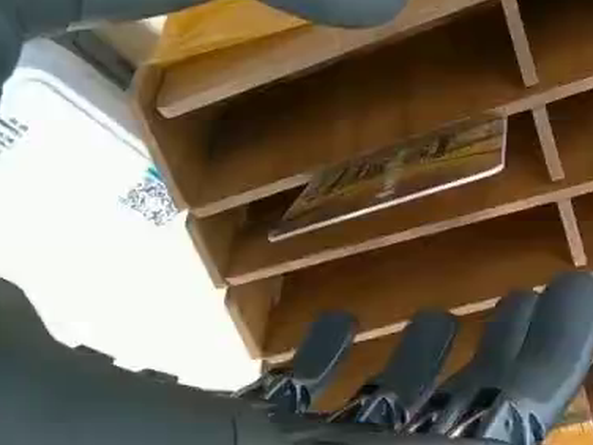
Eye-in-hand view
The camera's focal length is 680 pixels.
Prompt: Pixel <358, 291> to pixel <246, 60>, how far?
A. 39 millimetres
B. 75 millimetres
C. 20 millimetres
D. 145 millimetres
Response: B.

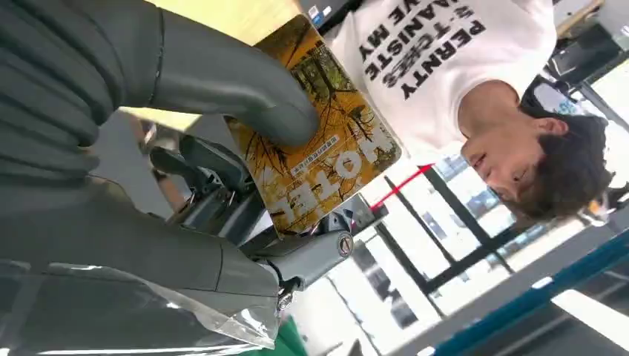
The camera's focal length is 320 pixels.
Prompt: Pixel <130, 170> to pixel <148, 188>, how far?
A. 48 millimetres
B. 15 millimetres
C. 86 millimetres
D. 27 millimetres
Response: C.

